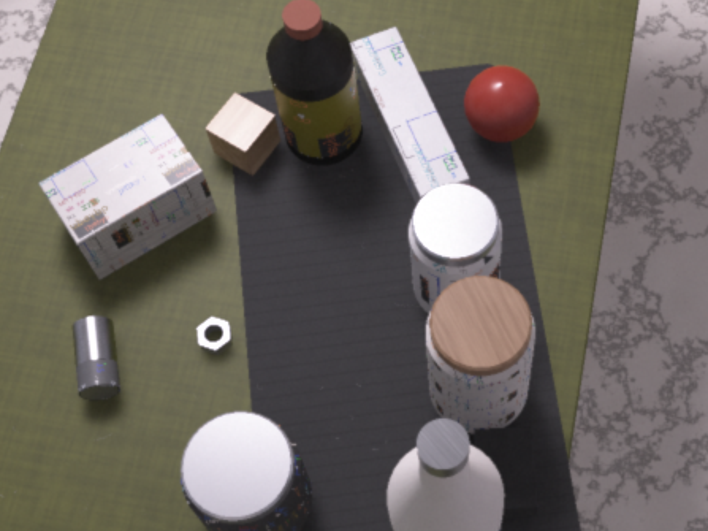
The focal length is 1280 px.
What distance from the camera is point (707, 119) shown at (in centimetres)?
184.1

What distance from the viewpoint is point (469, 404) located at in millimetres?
969

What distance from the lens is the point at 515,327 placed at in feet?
3.011

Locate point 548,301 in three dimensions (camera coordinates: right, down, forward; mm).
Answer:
(165, 31, 1082)

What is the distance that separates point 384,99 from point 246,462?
364mm

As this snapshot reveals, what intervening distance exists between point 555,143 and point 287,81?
25.9cm

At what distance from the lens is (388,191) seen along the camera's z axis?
113.8 cm

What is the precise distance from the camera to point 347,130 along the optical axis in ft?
3.668

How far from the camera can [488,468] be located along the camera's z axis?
0.818m

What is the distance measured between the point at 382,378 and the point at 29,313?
0.306 metres

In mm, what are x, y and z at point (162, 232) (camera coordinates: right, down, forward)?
(-163, -28, 1119)

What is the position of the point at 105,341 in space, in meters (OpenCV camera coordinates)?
(-0.202, 0.062, 1.067)

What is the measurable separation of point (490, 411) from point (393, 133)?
27.3 cm

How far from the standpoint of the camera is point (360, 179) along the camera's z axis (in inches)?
45.06

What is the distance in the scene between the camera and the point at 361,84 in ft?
3.871

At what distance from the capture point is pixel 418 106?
3.699ft

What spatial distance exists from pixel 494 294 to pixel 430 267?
0.076m
